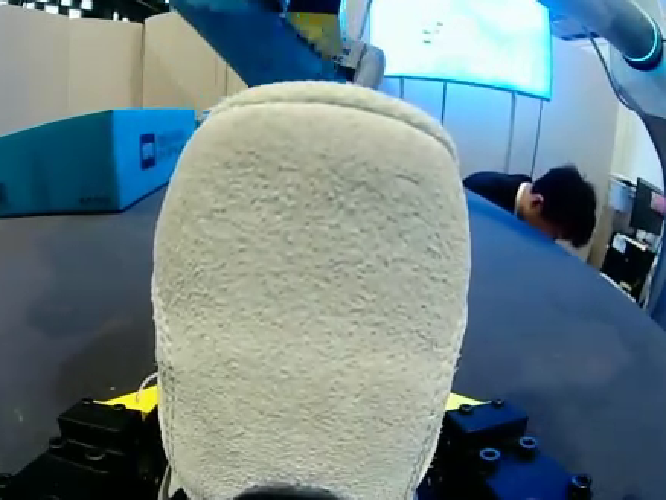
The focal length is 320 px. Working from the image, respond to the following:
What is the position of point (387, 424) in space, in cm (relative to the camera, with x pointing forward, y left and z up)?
(5.2, -1.1, -3.1)

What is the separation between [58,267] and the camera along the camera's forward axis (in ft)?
0.704

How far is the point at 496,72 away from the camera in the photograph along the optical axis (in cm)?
131.2

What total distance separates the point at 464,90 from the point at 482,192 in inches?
63.70

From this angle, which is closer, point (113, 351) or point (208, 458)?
point (208, 458)

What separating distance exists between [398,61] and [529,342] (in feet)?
6.018

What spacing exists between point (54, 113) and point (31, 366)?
2.519m

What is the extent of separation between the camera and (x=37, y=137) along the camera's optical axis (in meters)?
0.290

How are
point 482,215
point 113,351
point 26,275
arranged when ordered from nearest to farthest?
1. point 113,351
2. point 26,275
3. point 482,215

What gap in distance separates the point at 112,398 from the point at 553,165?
271.1 centimetres

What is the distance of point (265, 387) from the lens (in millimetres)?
50

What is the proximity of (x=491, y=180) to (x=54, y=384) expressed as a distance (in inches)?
32.11

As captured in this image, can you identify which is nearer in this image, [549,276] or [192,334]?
[192,334]

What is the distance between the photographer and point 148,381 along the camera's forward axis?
13.0 cm

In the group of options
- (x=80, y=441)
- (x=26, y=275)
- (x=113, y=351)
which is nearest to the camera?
(x=80, y=441)

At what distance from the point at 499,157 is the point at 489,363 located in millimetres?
2202

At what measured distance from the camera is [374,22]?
5.179 feet

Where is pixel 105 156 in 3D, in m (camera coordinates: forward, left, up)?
(0.327, 0.287, 0.126)

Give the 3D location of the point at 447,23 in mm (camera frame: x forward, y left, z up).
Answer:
(1351, -656, 1217)

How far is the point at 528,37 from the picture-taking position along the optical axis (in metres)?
1.127

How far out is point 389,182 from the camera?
51 millimetres

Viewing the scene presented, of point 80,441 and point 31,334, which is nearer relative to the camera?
point 80,441

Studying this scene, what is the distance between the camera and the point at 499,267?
30.7cm
